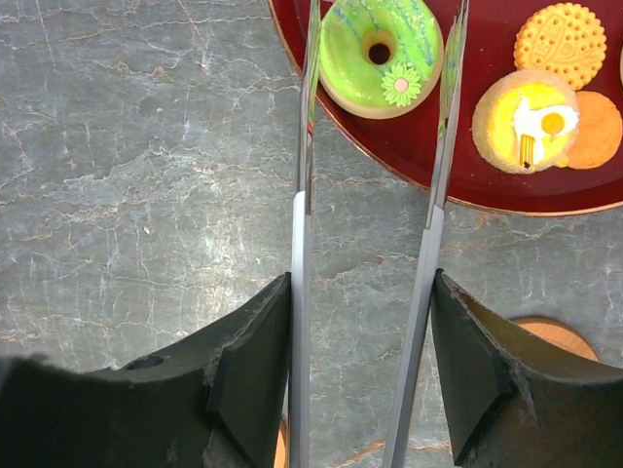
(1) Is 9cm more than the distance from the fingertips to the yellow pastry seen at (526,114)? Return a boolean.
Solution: False
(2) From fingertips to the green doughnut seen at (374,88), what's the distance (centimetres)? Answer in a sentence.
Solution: The green doughnut seen at (374,88) lies roughly 11.4cm from the fingertips.
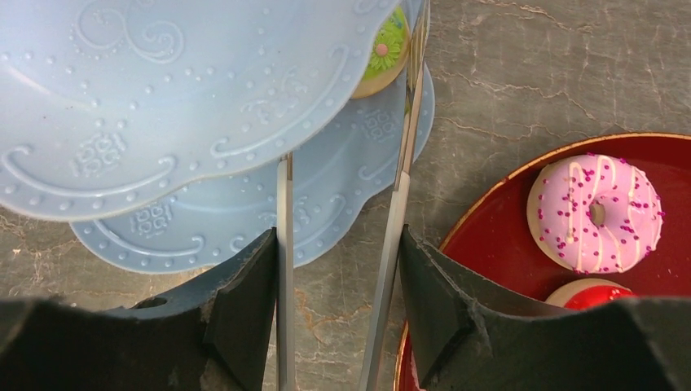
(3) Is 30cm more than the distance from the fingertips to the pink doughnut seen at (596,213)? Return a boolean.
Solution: True
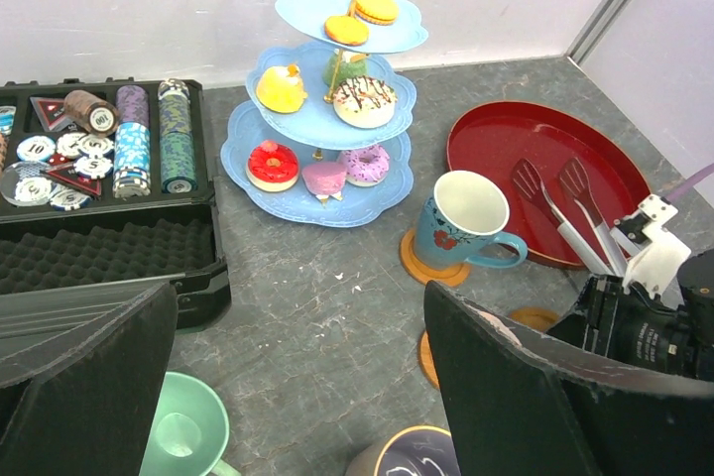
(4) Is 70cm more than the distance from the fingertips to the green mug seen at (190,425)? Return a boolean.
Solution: True
